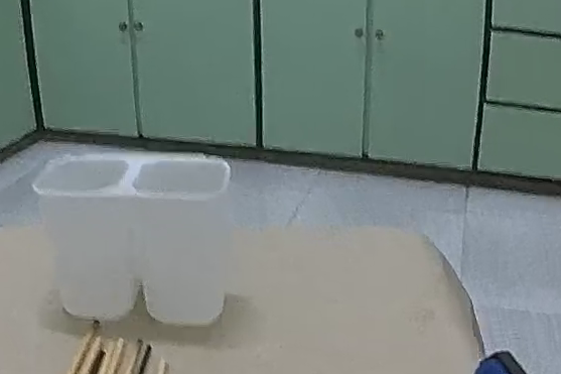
<question>Which way, left or right, is the correct direction to pan the camera to centre the white two-compartment holder @ (136, 241)?</question>
<answer>left</answer>
<question>To slip past the white two-compartment holder @ (136, 241) without contact, should the gripper travel along the left or right part of the frame?</question>
<answer>right</answer>
